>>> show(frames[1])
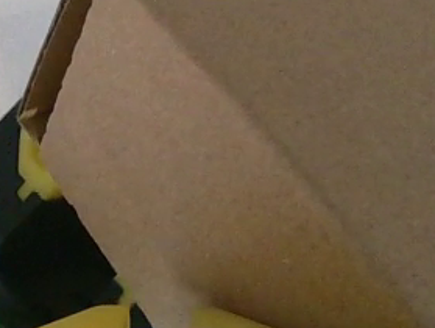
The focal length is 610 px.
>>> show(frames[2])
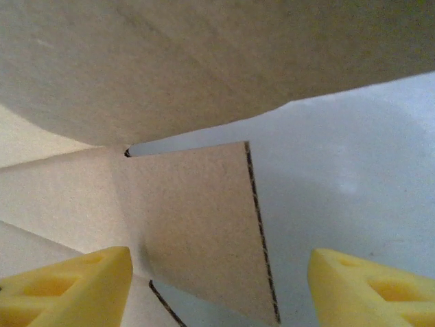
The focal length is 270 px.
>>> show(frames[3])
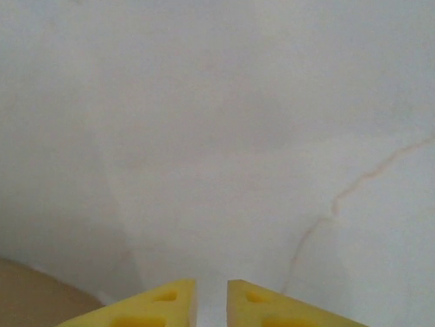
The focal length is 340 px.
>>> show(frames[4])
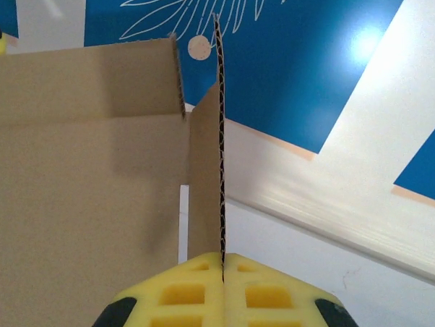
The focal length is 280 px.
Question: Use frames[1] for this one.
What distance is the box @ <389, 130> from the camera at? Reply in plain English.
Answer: 0.083 m or so.

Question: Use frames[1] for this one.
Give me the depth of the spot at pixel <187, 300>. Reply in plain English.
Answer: Maybe 0.100 m.

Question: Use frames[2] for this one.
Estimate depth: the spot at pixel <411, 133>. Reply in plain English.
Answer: Roughly 0.107 m.

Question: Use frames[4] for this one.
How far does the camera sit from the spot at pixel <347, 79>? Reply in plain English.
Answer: I'd estimate 0.389 m.

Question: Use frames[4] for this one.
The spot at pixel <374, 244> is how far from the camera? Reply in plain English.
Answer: The camera is 0.494 m from the spot at pixel <374, 244>.

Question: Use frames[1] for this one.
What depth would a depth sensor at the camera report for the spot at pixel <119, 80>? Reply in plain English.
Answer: That's 0.094 m.

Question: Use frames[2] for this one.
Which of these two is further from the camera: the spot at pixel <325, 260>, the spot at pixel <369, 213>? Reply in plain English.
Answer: The spot at pixel <369, 213> is further.

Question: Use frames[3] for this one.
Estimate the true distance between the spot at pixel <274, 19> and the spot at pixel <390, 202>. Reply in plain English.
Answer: Close to 0.139 m.

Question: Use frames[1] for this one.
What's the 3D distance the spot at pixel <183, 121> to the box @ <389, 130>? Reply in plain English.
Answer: About 0.027 m apart.

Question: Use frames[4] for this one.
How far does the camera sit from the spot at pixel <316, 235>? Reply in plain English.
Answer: The spot at pixel <316, 235> sits about 0.492 m away.

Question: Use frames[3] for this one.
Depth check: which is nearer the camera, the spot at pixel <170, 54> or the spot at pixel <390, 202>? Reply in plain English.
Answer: Closer: the spot at pixel <390, 202>

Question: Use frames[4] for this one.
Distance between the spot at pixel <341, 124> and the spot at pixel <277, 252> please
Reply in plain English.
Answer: Estimated: 0.213 m.

